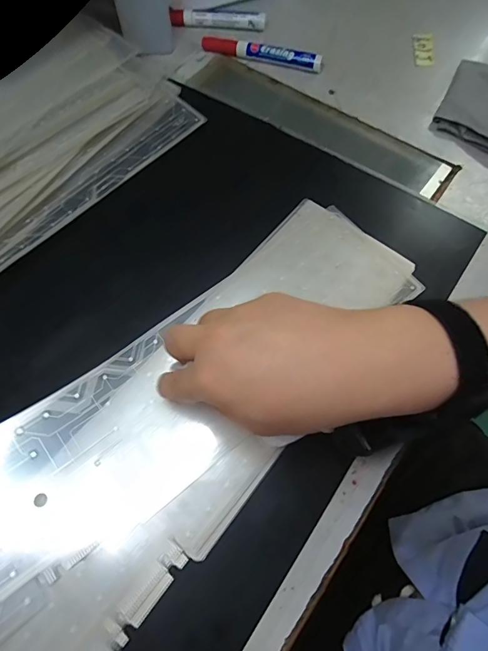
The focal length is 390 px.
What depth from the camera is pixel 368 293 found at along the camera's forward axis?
319 mm

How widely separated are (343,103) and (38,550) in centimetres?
48.6

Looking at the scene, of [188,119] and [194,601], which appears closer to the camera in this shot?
[194,601]

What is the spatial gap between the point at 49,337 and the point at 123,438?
10.3 centimetres

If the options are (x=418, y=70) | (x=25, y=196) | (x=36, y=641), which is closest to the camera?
(x=36, y=641)

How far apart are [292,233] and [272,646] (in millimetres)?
296

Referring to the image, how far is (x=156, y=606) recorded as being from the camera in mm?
236

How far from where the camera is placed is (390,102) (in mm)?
422

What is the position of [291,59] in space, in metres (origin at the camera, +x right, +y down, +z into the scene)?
(0.054, -0.302, 0.441)

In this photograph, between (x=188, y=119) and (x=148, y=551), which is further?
(x=188, y=119)

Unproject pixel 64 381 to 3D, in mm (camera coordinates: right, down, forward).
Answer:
(-134, 42, 290)

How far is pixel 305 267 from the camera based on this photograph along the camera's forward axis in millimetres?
333

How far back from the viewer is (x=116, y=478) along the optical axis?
0.862ft

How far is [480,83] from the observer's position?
1.396 ft

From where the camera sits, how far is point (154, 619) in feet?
0.766

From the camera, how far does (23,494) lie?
0.831ft

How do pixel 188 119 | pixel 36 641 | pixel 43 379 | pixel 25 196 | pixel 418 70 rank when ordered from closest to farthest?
1. pixel 36 641
2. pixel 43 379
3. pixel 25 196
4. pixel 188 119
5. pixel 418 70

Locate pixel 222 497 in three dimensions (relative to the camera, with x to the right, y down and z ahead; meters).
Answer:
(-0.014, 0.113, 0.254)

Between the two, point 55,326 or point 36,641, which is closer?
point 36,641

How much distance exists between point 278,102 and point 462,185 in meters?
0.210

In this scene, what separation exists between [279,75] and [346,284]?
28.2cm

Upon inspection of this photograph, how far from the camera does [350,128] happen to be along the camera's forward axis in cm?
40.7

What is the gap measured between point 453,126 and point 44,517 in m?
0.501
